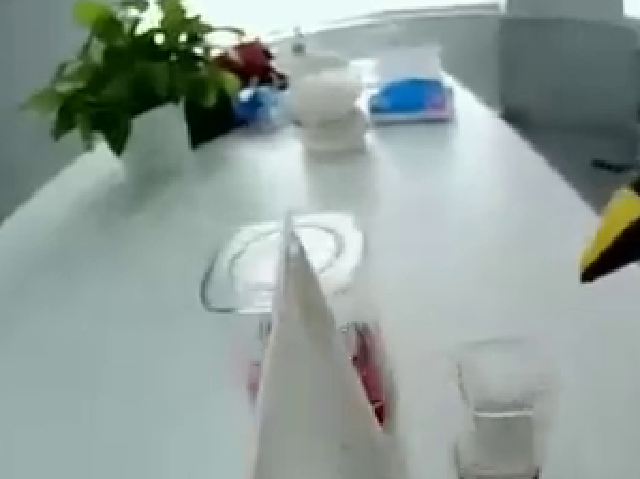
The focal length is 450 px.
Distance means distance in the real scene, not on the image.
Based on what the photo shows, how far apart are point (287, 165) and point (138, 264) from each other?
276 millimetres

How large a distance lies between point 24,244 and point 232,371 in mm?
687

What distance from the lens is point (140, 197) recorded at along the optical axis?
74.6 centimetres

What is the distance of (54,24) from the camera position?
1.917 m

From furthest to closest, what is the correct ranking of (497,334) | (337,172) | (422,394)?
(337,172) → (497,334) → (422,394)

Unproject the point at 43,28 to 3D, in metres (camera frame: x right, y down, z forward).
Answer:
(-1.467, -1.222, 1.914)

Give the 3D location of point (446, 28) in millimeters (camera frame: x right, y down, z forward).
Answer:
(559, -1033, 1938)

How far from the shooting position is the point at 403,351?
0.983 feet

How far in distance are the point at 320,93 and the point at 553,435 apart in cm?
53.6

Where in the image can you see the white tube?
(309,460)

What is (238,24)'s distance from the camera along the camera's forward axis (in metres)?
2.030

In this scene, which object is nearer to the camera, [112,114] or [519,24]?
[112,114]

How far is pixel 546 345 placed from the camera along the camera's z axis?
0.902ft

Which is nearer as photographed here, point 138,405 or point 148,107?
point 138,405

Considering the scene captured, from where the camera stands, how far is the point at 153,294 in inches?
17.62

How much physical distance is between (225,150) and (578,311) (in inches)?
27.98

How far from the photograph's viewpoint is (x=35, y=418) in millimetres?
324

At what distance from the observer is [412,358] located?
0.961 feet

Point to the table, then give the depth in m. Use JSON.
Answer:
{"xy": [37, 460], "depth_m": 0.279}
